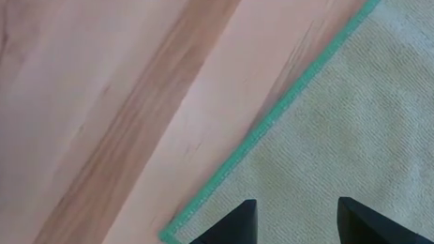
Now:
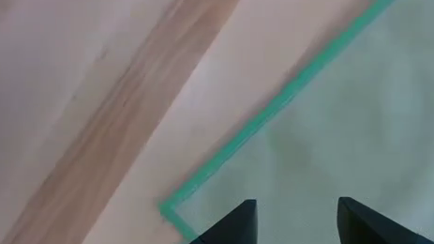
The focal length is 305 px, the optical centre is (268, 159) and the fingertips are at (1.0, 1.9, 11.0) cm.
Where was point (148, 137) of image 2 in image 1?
[145, 163]
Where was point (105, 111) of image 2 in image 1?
[108, 139]
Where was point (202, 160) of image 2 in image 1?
[195, 186]
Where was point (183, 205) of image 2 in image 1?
[180, 230]
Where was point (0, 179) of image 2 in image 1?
[18, 206]
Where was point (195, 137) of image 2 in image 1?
[188, 162]
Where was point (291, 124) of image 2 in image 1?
[275, 146]
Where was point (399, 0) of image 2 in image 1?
[361, 27]
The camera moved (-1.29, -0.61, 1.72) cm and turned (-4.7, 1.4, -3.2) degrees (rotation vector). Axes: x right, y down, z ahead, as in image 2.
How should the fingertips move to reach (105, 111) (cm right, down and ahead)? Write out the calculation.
In image 1: (108, 139)
Lens distortion: small
Without the rotation = (108, 139) rotated by (4.7, -1.4, 3.2) degrees = (99, 104)
Disparity in y = 104 − 111 = -7 px, too small to triangulate
Depth ≈ 16.0 cm
Right of the camera = (x − centre x) × depth / focal length = (105 − 268) × 16.0 / 305 = -8.6 cm
Down from the camera = (y − centre y) × depth / focal length = (111 − 159) × 16.0 / 305 = -2.5 cm
From the fingertips = (right, down, depth) − fingertips = (-8.6, -2.5, 16.0) − (1.0, 1.9, 11.0) = (-9.6, -4.4, 5.0) cm
Between the fingers? no
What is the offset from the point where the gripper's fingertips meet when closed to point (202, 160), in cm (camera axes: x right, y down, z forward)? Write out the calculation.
In image 1: (195, 186)
Lens distortion: small
Without the rotation = (195, 186) rotated by (4.7, -1.4, 3.2) degrees = (187, 157)
Disparity in x = 187 − 202 = -15 px
Pixels from centre = 187 − 268 = -81 px
Depth = (focal length × move right − pixels from centre × move ahead) / disparity = (305 × (-1.29) − (-81) × 1.72) / (-15) = (-393.45 − (-139.32)) / (-15) = -254.13 / (-15) = 16.9 cm
Right of the camera = (x − centre x) × depth / focal length = (202 − 268) × 16.9 / 305 = -3.7 cm
Down from the camera = (y − centre y) × depth / focal length = (160 − 159) × 16.9 / 305 = 0.1 cm
From the fingertips = (right, down, depth) − fingertips = (-3.7, 0.1, 16.9) − (1.0, 1.9, 11.0) = (-4.7, -1.8, 5.9) cm
Between the fingers? no
